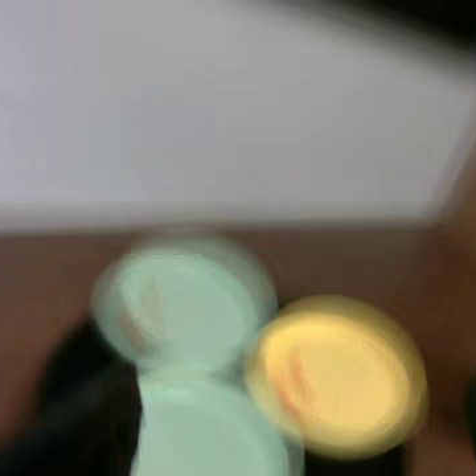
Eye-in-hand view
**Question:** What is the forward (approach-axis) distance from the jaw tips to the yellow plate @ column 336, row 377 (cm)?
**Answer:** 31.4 cm

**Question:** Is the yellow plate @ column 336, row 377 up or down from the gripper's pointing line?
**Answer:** down

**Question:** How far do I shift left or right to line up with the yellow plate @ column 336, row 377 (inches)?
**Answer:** 1.5 in right

